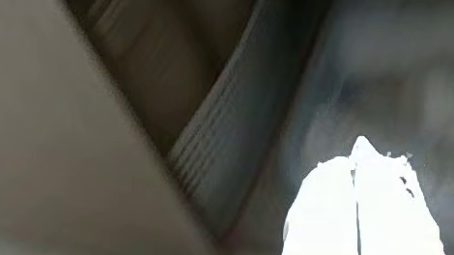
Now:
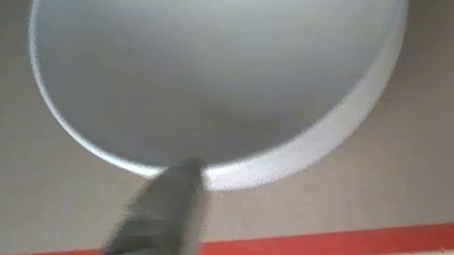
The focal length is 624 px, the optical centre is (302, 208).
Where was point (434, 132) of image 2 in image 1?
out of view
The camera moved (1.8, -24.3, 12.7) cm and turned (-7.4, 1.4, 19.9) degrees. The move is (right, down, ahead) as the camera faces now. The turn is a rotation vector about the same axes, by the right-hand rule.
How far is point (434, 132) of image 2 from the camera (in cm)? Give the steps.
Same point in image 1: out of view, so can't triangulate
Depth by eye ~ 21.4 cm
